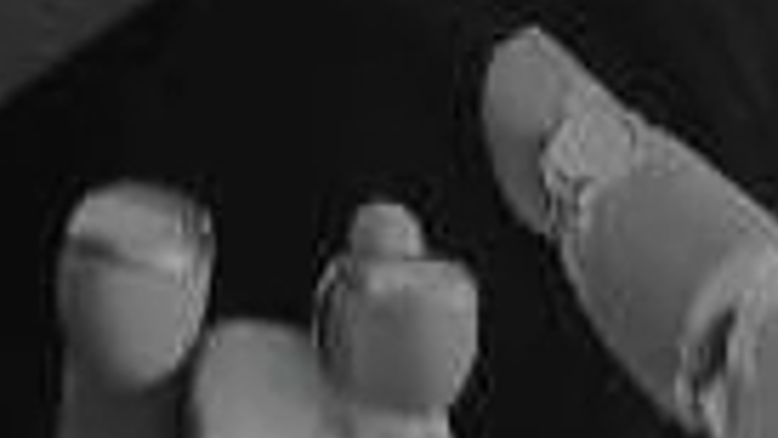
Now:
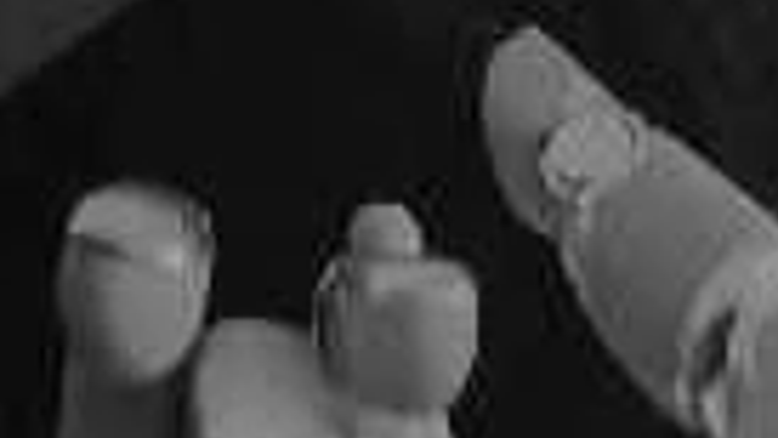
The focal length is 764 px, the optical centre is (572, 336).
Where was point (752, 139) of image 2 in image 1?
[759, 139]
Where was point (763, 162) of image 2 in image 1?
[770, 162]
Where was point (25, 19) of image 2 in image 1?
[43, 14]
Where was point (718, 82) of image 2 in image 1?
[725, 82]
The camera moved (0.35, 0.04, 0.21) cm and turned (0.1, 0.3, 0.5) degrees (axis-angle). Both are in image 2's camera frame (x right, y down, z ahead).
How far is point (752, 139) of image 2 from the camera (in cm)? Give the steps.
In image 1: (759, 139)
Lens distortion: too large to triangulate
Estimated depth ≈ 121.2 cm
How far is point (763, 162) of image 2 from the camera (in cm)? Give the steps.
In image 1: (770, 162)
Lens distortion: too large to triangulate
Estimated depth ≈ 121.0 cm
